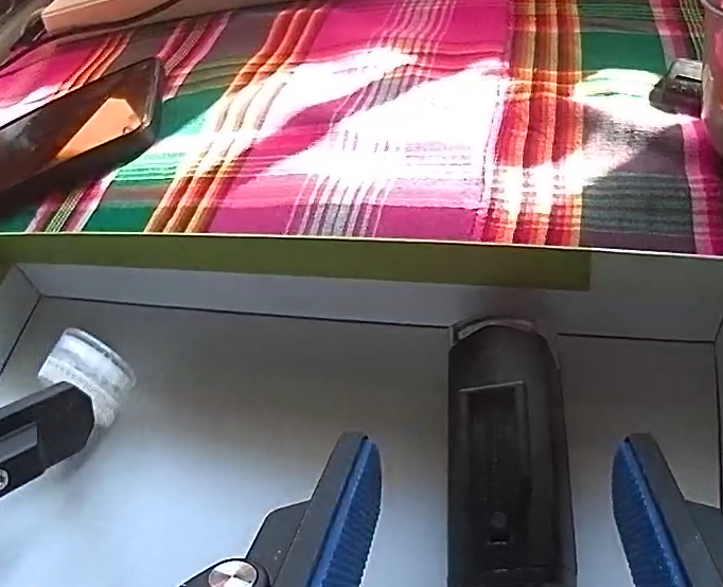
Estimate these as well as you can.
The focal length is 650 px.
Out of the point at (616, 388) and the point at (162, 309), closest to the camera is the point at (616, 388).
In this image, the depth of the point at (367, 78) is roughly 271 millimeters.
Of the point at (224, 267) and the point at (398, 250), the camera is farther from the point at (224, 267).
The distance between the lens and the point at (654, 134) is 210 millimeters.
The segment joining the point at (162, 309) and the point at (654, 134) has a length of 181 millimeters.
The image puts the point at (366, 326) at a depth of 188 millimeters.
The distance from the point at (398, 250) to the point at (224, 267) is 55 millimeters.
